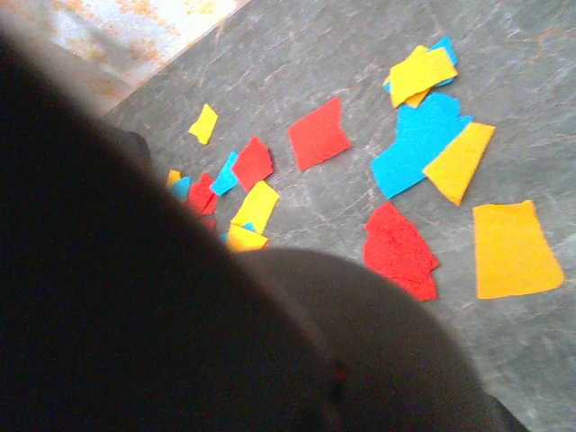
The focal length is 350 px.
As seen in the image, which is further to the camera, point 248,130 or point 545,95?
point 248,130

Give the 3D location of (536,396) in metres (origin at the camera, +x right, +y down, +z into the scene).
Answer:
(0.155, 0.116, 0.220)

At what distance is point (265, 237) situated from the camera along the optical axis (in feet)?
1.256

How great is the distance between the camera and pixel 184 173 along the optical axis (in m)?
0.499

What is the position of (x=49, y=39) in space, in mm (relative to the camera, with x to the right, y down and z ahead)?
(-382, -275, 551)

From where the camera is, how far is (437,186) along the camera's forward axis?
0.281 meters

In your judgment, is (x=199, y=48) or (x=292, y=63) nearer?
(x=292, y=63)

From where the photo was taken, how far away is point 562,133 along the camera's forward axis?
0.243 m

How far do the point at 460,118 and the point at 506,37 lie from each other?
0.072 meters

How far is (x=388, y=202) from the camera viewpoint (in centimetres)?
30.7

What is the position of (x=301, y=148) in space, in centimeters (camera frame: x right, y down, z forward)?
(1.1, -7.0, 38.0)

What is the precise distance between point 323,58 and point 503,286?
29.0 cm

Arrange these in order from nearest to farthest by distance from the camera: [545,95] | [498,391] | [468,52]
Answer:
[498,391]
[545,95]
[468,52]

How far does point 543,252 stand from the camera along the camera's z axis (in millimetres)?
235

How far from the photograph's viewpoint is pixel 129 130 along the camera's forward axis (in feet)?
2.064

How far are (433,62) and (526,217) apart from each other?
6.13 inches

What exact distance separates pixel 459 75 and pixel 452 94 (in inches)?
0.67

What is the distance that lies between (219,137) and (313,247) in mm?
219

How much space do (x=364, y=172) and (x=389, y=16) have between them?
16.4 centimetres

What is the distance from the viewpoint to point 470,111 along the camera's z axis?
0.284 meters

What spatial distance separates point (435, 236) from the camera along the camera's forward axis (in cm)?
27.8

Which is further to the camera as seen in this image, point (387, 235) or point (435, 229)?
point (387, 235)

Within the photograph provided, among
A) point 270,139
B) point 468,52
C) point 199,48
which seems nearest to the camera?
point 468,52
